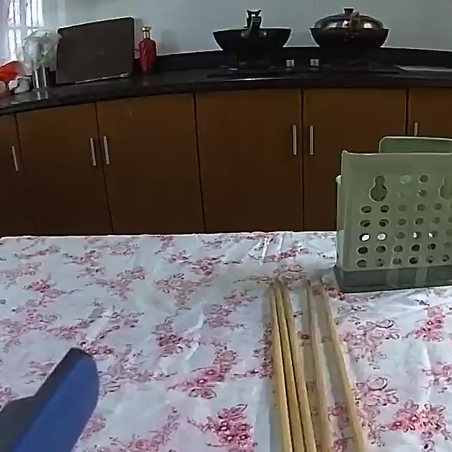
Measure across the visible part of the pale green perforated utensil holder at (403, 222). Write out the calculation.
Actual size ≈ 15.6 cm
Edge pixels: (406, 289), (408, 136)
Apparent size = √((408 − 406)² + (289 − 136)²) = 153 px
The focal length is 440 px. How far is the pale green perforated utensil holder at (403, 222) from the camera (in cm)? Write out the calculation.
Distance = focal length × actual size / apparent size = 440 × 15.6 / 153 = 44.9 cm
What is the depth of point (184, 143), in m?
1.55
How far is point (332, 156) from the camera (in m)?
1.57
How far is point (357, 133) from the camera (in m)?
1.54
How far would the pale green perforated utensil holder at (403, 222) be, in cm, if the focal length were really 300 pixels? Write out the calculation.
Distance = focal length × actual size / apparent size = 300 × 15.6 / 153 = 30.6 cm
